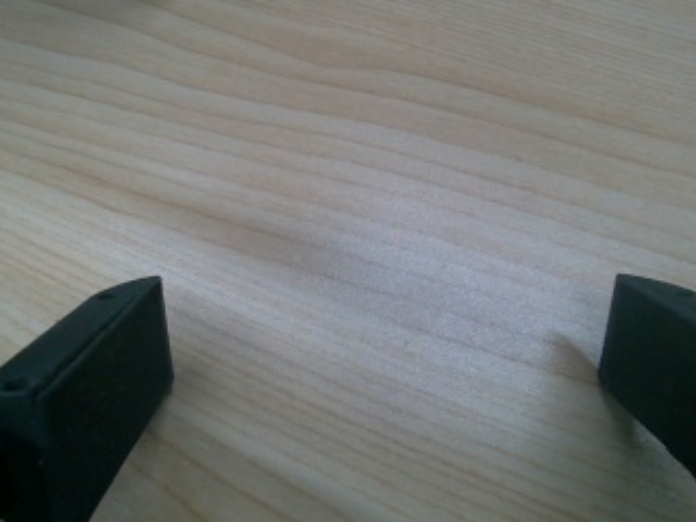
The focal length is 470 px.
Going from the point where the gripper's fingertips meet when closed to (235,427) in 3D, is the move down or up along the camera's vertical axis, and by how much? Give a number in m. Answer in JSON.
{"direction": "down", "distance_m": 0.026}

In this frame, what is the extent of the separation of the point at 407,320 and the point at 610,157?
0.237 ft

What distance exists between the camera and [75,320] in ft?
0.220

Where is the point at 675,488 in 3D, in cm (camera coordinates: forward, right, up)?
(8.9, 6.1, -4.2)

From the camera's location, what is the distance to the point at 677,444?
7.0 centimetres

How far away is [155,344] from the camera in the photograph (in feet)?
0.257

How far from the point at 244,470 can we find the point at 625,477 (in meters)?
0.072

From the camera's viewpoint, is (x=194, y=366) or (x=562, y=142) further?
(x=562, y=142)

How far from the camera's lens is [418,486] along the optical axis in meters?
0.088

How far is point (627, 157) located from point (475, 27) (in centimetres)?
6.2

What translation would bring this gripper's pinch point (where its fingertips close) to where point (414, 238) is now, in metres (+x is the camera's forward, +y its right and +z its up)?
(0.001, 0.009, 0.012)

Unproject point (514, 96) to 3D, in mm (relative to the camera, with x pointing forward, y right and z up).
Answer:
(136, 47, 47)

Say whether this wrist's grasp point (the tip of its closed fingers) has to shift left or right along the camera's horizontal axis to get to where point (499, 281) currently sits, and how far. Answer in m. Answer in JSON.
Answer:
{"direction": "right", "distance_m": 0.028}

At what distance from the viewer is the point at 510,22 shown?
0.495 feet

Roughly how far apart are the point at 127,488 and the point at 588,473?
8.7 centimetres

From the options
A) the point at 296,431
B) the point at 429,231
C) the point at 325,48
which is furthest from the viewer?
the point at 325,48

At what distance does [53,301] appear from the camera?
0.105m

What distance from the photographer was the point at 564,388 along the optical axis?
0.097 metres

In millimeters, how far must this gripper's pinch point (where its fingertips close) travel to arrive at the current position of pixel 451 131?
50

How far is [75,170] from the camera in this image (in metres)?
0.122

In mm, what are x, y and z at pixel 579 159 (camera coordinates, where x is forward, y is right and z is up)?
(125, 61, 27)

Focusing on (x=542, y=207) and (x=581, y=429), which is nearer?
(x=581, y=429)

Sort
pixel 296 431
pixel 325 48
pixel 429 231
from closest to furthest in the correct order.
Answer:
1. pixel 296 431
2. pixel 429 231
3. pixel 325 48

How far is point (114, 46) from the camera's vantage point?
0.144 metres

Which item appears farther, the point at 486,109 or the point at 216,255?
the point at 486,109

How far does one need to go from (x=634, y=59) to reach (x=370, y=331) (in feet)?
0.389
